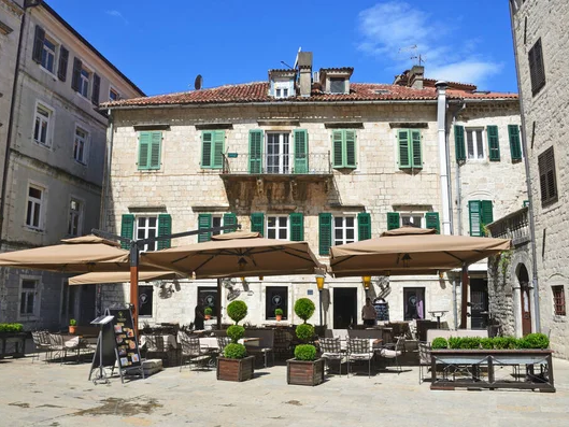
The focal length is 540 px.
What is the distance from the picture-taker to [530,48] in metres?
15.0

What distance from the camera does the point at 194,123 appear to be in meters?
21.4

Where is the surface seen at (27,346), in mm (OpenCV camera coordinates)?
(-7660, 3974, 15878)

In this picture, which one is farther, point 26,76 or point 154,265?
point 26,76

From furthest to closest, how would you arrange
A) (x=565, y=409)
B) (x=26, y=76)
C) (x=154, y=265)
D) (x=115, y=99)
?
(x=115, y=99), (x=26, y=76), (x=154, y=265), (x=565, y=409)

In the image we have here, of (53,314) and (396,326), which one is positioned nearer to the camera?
(396,326)

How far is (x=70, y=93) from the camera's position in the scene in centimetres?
2206

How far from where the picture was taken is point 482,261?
67.1 feet

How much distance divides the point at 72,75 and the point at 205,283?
1040cm

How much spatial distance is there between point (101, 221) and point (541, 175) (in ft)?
51.3

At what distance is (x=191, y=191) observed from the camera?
20.9 meters

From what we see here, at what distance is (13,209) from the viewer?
18.4 meters

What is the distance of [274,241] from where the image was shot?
10.6 metres

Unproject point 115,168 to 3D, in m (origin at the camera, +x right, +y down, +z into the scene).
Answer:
(-6.80, -1.82, 21.49)

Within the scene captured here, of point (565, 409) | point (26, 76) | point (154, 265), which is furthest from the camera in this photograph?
point (26, 76)

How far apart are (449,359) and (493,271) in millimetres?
9905

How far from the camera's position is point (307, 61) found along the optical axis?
22.3 meters

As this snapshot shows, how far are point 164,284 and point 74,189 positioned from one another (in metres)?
5.85

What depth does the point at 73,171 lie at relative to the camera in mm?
22307

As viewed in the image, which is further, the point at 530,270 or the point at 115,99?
the point at 115,99

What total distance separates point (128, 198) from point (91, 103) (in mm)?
5477

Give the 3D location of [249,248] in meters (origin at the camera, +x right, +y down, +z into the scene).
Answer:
(-0.76, 0.75, 11.40)

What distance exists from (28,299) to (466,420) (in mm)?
17263
